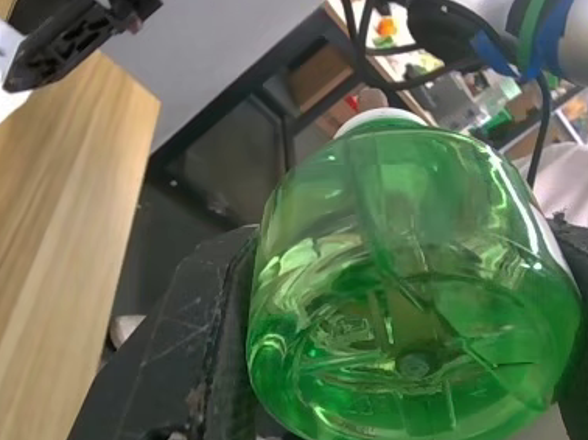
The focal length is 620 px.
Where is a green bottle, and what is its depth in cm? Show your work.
Position in the image: (405, 291)
Opposite edges: (256, 249), (575, 343)
Apparent span = sqrt((575 - 256)^2 + (343 - 249)^2) = 333 px
Real span ≈ 4.1 cm
Distance from the camera = focal length * real span / apparent span = 620 * 4.1 / 333 = 7.6 cm
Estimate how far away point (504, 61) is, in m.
0.345
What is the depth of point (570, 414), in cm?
8.0
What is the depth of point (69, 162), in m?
0.410
